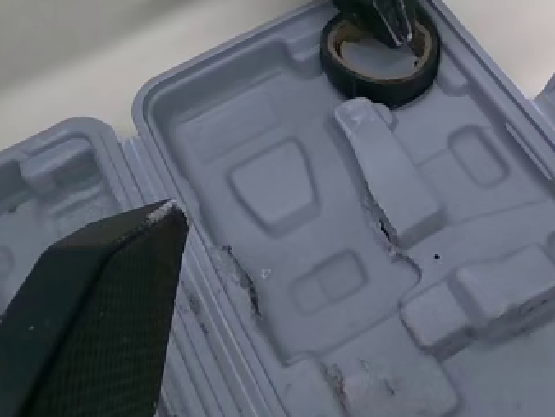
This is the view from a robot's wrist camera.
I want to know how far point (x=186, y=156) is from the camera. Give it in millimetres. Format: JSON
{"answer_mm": 240}
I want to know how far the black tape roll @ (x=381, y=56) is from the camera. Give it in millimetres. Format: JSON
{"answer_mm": 236}
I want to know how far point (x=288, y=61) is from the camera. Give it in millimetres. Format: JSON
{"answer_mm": 245}
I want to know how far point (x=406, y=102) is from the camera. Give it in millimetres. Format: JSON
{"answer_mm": 228}
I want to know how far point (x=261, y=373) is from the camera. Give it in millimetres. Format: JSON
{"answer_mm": 188}
